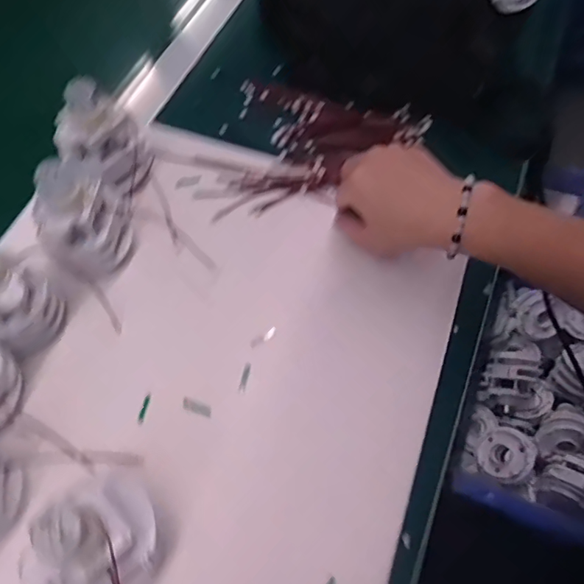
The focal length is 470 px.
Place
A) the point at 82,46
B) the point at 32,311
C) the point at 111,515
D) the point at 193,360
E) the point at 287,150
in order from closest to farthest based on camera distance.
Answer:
the point at 111,515 → the point at 32,311 → the point at 193,360 → the point at 287,150 → the point at 82,46

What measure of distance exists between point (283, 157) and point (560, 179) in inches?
37.95

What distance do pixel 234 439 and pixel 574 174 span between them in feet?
3.680

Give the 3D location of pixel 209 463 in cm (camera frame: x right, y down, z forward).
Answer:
(-6.3, 13.1, 34.3)

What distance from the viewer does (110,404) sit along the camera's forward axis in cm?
33.6

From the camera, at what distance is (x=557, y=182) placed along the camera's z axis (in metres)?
1.189

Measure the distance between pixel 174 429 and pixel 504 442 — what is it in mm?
472

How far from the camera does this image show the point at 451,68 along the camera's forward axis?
49.2 centimetres

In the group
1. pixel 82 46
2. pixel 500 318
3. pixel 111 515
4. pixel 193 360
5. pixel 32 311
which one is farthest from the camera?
pixel 82 46

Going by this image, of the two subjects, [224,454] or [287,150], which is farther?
[287,150]

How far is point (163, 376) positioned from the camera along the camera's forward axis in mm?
356

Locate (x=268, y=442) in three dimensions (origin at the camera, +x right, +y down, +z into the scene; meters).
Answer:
(-0.019, 0.119, 0.359)

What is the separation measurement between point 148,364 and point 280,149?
0.234 m

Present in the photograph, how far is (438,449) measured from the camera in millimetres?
324

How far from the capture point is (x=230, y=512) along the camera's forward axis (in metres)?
0.330

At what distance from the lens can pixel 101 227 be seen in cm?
36.0

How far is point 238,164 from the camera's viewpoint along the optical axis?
17.53 inches

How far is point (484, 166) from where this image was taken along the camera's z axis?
50.9 cm

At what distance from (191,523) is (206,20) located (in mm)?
804

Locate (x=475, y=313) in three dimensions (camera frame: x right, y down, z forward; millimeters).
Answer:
(140, 19, 381)

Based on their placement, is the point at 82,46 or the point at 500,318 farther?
the point at 82,46

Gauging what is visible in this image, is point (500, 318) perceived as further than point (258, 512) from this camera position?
Yes

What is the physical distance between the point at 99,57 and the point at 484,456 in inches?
39.16
